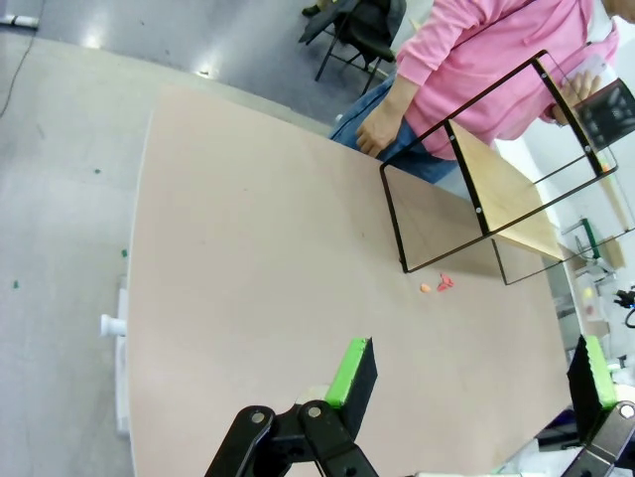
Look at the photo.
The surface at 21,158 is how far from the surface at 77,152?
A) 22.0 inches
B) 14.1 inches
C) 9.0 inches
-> C
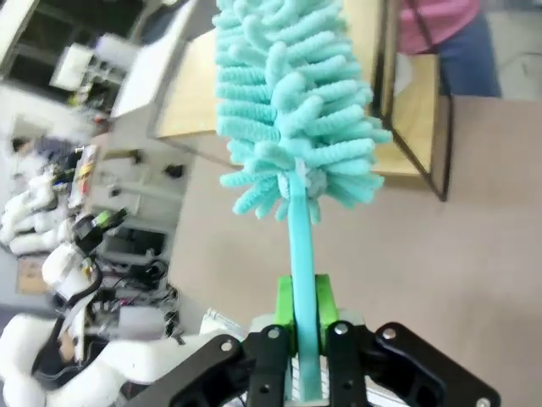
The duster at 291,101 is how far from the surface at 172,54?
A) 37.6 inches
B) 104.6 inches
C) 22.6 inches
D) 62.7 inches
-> D
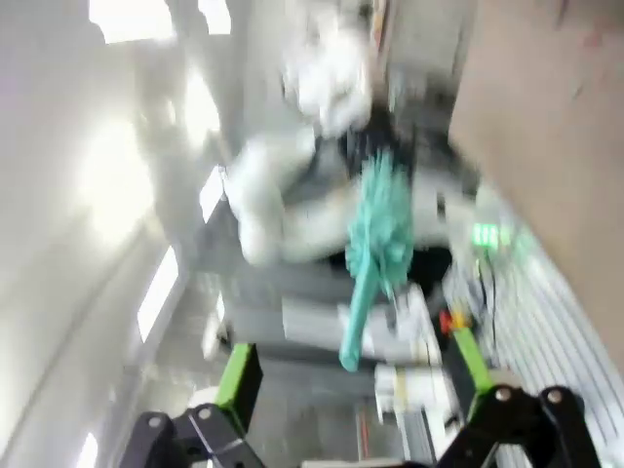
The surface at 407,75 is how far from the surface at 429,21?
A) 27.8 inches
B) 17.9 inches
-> B
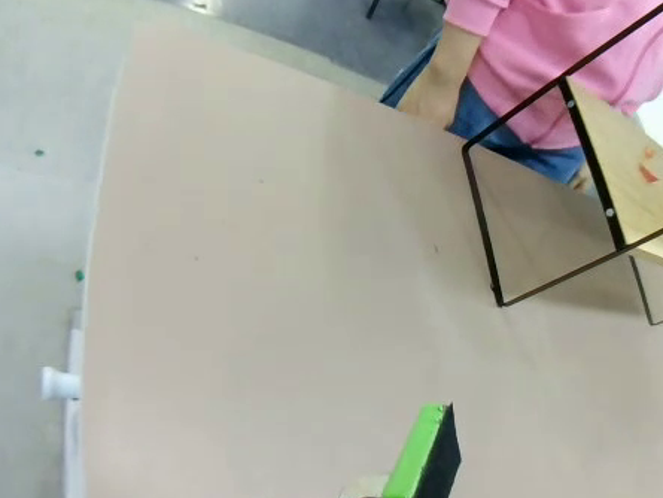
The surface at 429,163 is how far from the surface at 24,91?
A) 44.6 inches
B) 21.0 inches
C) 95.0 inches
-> A
